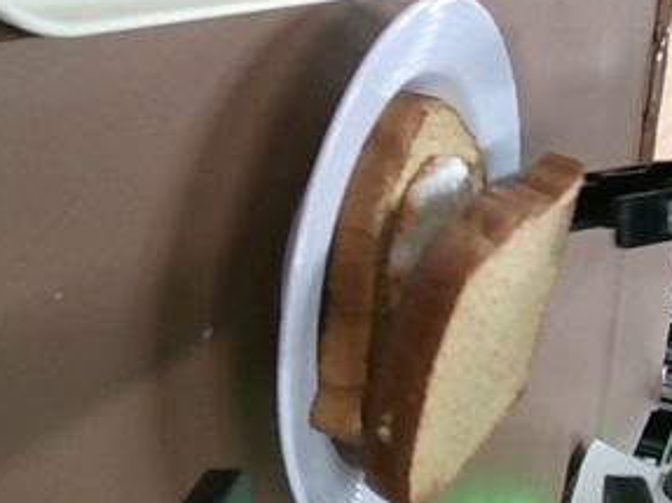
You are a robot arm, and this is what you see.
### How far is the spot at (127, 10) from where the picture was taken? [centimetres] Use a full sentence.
The distance between the lens and the spot at (127, 10) is 22.8 centimetres.

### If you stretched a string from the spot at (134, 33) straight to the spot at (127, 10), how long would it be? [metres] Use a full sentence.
The distance separating the spot at (134, 33) and the spot at (127, 10) is roughly 0.014 metres.

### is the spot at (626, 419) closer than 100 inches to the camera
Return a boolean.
True

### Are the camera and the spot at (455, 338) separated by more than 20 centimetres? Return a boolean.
True

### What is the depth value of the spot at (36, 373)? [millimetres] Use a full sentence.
The distance between the lens and the spot at (36, 373) is 235 millimetres.

